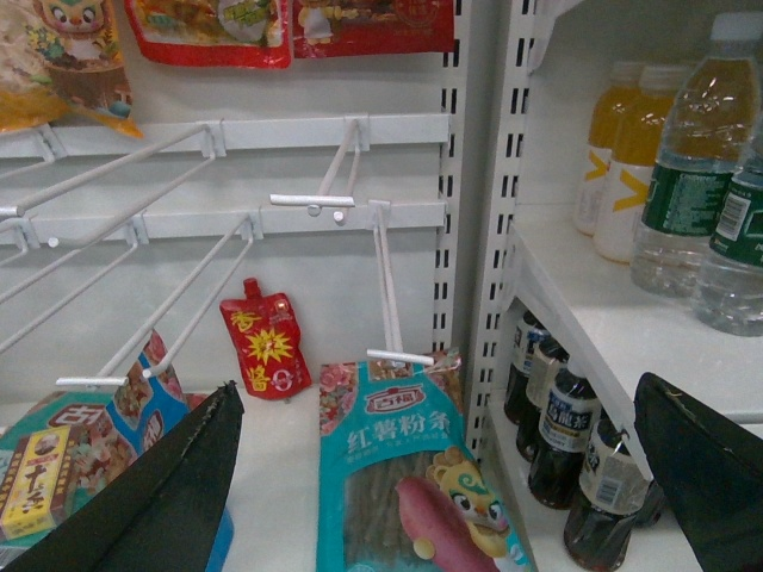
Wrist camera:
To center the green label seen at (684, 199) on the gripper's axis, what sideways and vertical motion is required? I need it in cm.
right by 23.4 cm; down by 5.7 cm

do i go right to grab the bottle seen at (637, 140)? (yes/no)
yes

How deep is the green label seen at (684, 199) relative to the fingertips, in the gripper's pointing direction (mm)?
approximately 298 mm

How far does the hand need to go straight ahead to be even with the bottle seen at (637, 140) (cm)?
approximately 37.1 cm

